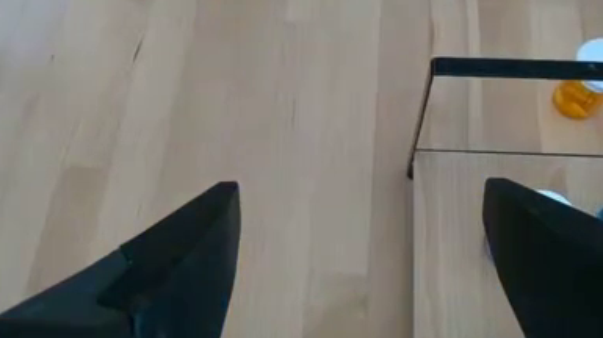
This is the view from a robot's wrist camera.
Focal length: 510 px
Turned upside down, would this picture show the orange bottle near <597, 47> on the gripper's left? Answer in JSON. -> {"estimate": "yes"}
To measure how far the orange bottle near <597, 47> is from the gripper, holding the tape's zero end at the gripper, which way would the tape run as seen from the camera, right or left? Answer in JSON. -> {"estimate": "right"}
